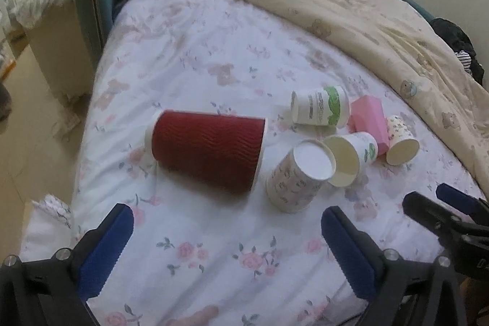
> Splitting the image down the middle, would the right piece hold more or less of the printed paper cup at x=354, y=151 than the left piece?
More
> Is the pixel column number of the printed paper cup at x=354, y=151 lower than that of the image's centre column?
No
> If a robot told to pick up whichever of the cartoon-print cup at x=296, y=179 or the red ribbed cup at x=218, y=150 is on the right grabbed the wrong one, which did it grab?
The red ribbed cup
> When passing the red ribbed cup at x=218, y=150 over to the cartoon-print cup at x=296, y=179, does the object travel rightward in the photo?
Yes
